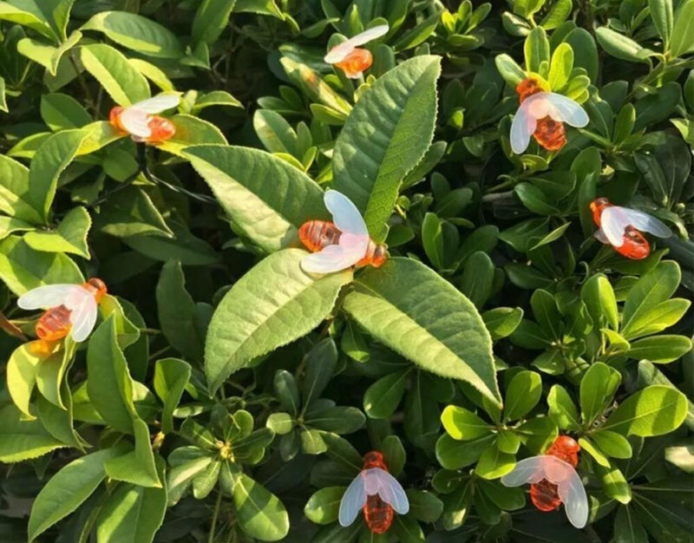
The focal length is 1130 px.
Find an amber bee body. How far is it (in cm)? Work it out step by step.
Pixel: (332, 238)
Edge pixels: (299, 229), (386, 258)
Size in the image = sqrt((386 - 299)^2 + (258 - 229)^2) = 92 px
Physical size ≈ 4.0 cm
Distance = focal length * physical size / size in the image = 1130 * 4.0 / 92 = 49.1 cm
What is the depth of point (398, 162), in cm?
49.9
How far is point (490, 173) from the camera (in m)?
0.620
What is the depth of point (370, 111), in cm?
51.2
